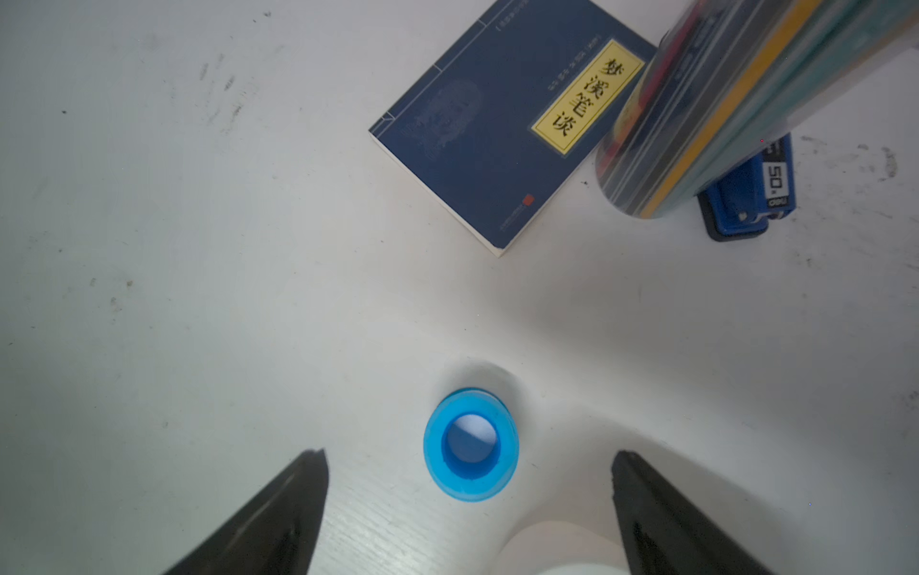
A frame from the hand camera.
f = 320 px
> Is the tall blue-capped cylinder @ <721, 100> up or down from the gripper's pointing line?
up
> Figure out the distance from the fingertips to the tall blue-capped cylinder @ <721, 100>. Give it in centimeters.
16.2cm
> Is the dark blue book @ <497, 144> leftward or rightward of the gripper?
right
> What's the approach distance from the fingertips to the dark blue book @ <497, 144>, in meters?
0.182m
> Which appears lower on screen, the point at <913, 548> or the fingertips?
the point at <913, 548>
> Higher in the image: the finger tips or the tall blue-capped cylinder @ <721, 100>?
the tall blue-capped cylinder @ <721, 100>
